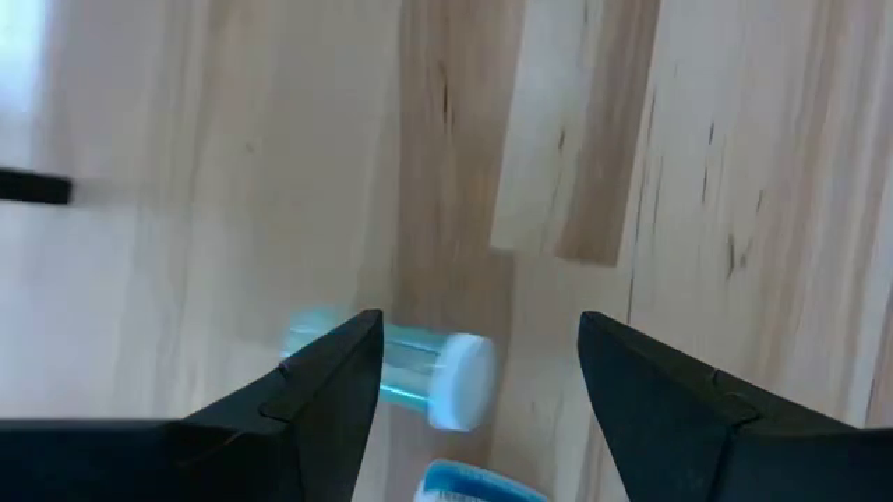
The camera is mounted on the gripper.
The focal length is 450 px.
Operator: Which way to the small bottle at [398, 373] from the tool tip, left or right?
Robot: left
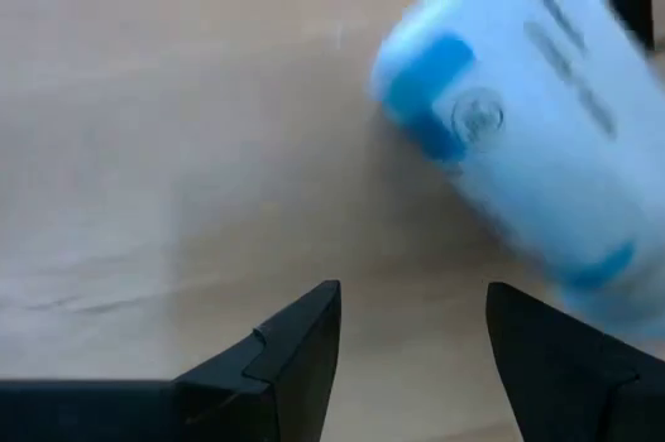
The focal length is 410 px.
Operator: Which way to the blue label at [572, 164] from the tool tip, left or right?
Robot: right
